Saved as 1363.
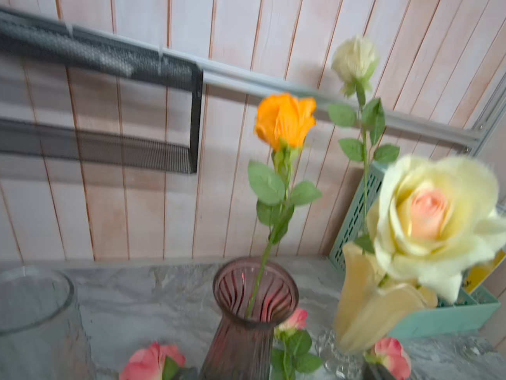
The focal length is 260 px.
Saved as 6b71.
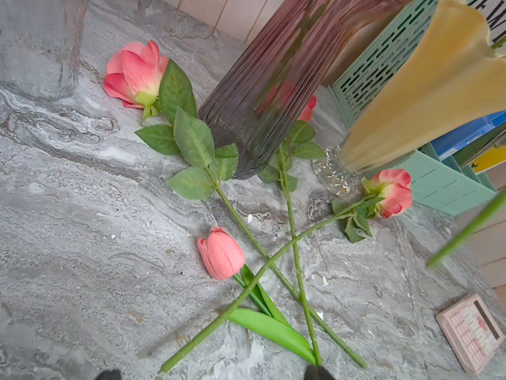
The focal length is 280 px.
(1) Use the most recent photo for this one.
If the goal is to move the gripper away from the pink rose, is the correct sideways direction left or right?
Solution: right
